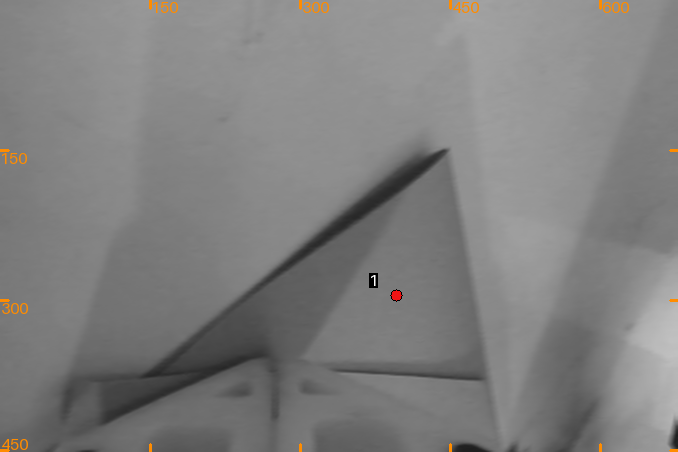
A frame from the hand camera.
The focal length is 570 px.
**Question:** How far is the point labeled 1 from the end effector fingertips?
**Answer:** 1.2 inches

